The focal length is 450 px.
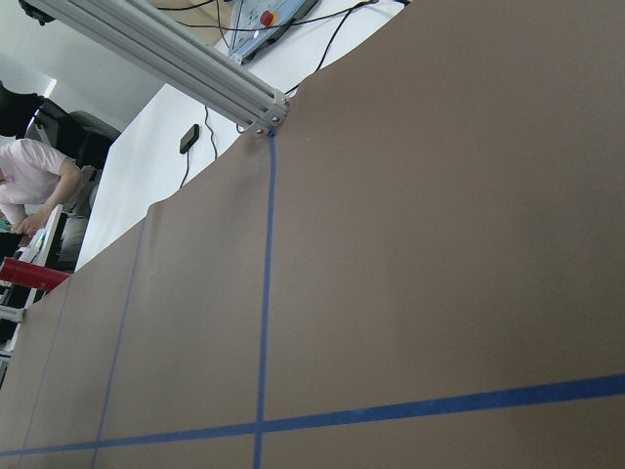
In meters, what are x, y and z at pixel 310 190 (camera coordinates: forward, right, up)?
(0.502, -0.003, 0.048)

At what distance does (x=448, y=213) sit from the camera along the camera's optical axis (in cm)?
35.5

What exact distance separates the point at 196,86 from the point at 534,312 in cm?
43.8

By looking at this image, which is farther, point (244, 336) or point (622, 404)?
point (244, 336)

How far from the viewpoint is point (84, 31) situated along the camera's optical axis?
0.47 metres

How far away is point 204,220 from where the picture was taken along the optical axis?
26.47 inches

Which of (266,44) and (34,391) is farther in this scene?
(34,391)

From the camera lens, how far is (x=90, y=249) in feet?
4.77

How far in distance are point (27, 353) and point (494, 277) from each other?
4.178 feet

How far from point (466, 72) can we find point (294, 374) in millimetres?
312

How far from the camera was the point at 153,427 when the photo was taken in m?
0.58

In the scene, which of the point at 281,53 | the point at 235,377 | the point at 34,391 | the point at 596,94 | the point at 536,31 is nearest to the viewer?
the point at 596,94

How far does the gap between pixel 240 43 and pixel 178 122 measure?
0.34 metres

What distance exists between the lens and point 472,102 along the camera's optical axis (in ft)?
1.23

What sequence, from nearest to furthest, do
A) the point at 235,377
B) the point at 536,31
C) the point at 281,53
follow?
the point at 536,31, the point at 235,377, the point at 281,53

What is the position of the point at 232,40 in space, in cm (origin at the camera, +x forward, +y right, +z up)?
(104.3, -18.5, 44.6)

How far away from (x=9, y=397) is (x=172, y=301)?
2.776 ft

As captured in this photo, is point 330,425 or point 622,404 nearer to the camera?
point 622,404

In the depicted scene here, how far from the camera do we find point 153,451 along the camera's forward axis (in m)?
0.56

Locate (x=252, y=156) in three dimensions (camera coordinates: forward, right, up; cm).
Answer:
(62.5, -8.4, 10.6)

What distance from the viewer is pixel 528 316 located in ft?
0.93

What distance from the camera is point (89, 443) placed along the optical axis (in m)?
0.71

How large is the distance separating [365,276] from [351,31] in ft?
1.66
